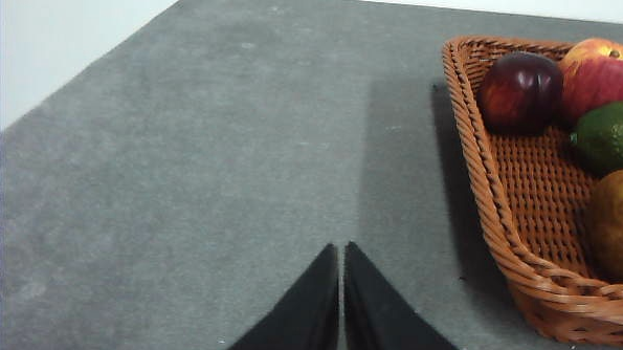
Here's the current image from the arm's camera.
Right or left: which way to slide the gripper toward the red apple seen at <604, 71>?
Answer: Right
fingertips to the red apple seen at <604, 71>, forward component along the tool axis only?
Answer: About 24.2 cm
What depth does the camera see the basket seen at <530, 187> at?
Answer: About 33.0 cm
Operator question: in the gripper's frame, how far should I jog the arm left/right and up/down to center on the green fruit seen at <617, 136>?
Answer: 18.2 cm to the right / 3.6 cm down
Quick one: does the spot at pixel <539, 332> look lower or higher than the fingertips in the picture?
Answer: Lower
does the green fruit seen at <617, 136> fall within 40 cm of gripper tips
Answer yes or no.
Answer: Yes
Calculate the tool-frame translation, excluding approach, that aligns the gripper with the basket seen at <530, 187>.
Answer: 12.9 cm to the right / 7.3 cm down
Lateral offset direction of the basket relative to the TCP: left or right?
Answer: Right
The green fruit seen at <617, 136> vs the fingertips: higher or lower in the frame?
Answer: Higher
